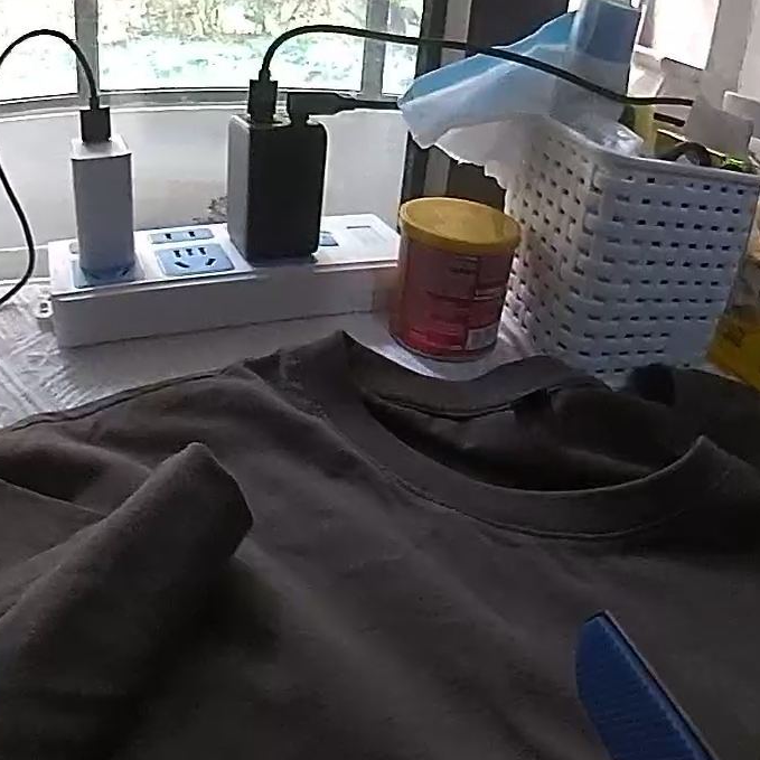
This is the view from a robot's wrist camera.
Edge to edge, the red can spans 2.0 inches.
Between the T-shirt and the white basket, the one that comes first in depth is the T-shirt.
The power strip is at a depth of 12.2 inches.
